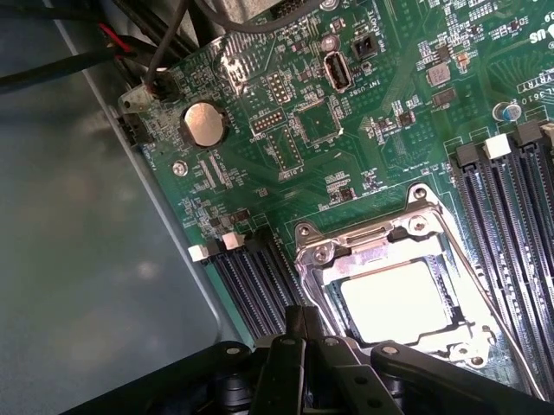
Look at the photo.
**In terms of the image's left and right, which way does the coin battery at (x=205, y=124) go to reach the metal-framed socket at (x=305, y=252)?**
Right

**Please say which way the cpu at (x=394, y=299) must be moved horizontally for it to be centred in this photo.**
Left

**Is the cpu at (x=394, y=299) sitting left or right of the green motherboard at (x=286, y=130) in the photo?**
Right

**If the coin battery at (x=205, y=124) is your reference, is the cpu at (x=394, y=299) up or down in this image?**
Down

